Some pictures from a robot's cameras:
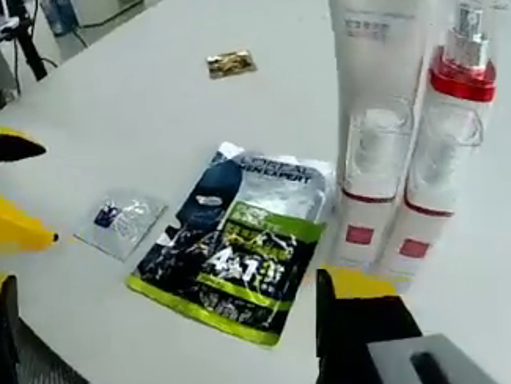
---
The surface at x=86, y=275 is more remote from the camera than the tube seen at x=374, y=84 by 7.0 cm.
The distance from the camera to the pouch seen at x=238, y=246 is 23.6 cm.
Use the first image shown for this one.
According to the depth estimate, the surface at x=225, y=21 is 56.7 cm from the camera.
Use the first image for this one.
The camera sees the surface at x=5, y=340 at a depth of 6.5 cm.
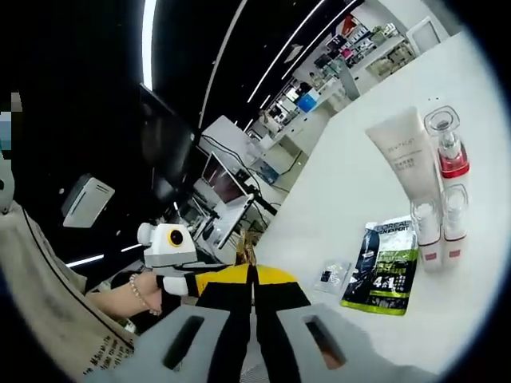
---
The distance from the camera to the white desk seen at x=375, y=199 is 28.5 cm.
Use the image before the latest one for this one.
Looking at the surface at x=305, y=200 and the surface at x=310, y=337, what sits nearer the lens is the surface at x=310, y=337.
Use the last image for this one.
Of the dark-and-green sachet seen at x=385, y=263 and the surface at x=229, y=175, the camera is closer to the dark-and-green sachet seen at x=385, y=263.
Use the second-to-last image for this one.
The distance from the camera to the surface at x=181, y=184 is 28.9 cm.
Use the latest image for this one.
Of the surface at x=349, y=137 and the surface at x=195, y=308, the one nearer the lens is the surface at x=195, y=308.
